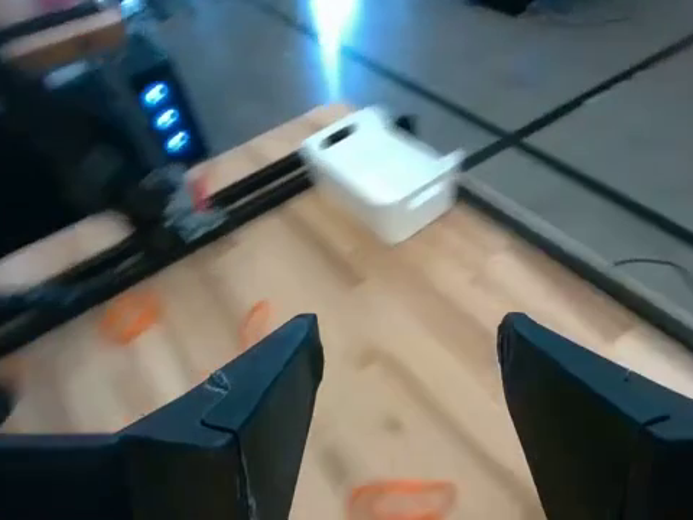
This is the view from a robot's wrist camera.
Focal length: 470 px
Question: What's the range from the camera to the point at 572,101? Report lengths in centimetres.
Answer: Approximately 227.1 centimetres.

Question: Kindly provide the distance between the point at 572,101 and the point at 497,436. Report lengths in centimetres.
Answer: Straight line: 229.4 centimetres.

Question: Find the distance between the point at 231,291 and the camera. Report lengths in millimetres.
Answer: Maybe 606 millimetres.

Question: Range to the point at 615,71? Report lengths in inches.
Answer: Estimated at 95.0 inches.

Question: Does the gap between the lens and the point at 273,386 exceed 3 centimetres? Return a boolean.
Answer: true

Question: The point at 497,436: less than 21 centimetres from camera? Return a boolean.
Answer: false

